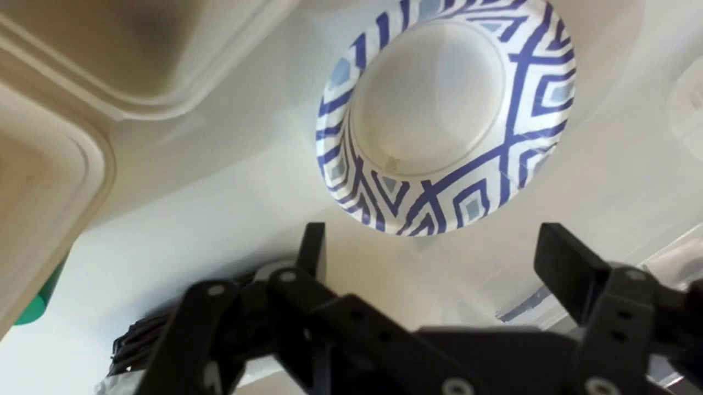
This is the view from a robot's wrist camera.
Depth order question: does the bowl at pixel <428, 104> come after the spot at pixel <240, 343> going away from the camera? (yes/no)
Yes
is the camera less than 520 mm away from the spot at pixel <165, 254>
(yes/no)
Yes
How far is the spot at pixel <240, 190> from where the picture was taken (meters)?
~0.256 m
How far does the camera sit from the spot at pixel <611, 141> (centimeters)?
~31.6 cm
